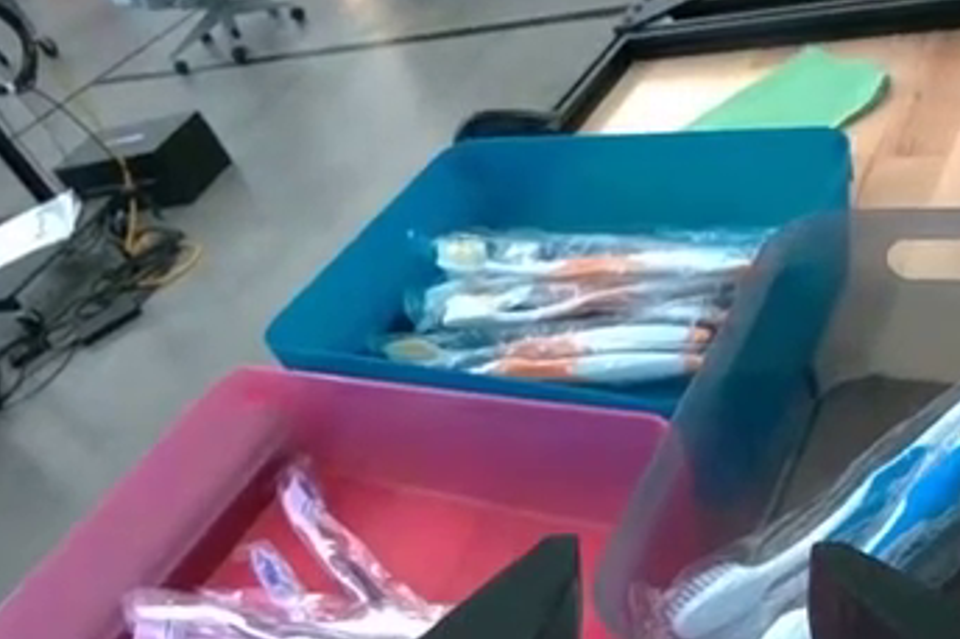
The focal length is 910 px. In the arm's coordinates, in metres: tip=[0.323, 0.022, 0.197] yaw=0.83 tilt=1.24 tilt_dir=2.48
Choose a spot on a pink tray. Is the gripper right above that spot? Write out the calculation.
Pink tray: at (104, 565)
Spot straight below the gripper: below the image
Error right in the image ≈ -0.277 m
Error up in the image ≈ 0.190 m
Image right, in the arm's axes = (cos(yaw), sin(yaw)) = (cos(0.83), sin(0.83)) = (0.675, 0.738)
Image up, in the arm's axes = (-sin(yaw), cos(yaw)) = (-0.738, 0.675)
Move = error right × image right + error up × image up = -0.277 × (0.675, 0.738) + 0.190 × (-0.738, 0.675) = (-0.327, -0.076) m
Target = tip + move = (0.323, 0.022) + (-0.327, -0.076) = (-0.004, -0.054) m
Distance to move = √((-0.327)² + (-0.076)²) = 0.336 m
Lined up (within 0.02 m)? 0.336 ≥ 0.02, so no
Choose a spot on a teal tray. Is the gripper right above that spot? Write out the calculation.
Teal tray: at (551, 188)
Spot straight below the gripper: below the image
Error right in the image ≈ -0.080 m
Error up in the image ≈ 0.418 m
Image right, in the arm's axes = (cos(yaw), sin(yaw)) = (cos(0.83), sin(0.83)) = (0.675, 0.738)
Image up, in the arm's axes = (-sin(yaw), cos(yaw)) = (-0.738, 0.675)
Move = error right × image right + error up × image up = -0.080 × (0.675, 0.738) + 0.418 × (-0.738, 0.675) = (-0.362, 0.223) m
Target = tip + move = (0.323, 0.022) + (-0.362, 0.223) = (-0.039, 0.245) m
Distance to move = √((-0.362)² + 0.223²) = 0.425 m
Lined up (within 0.02 m)? 0.425 ≥ 0.02, so no
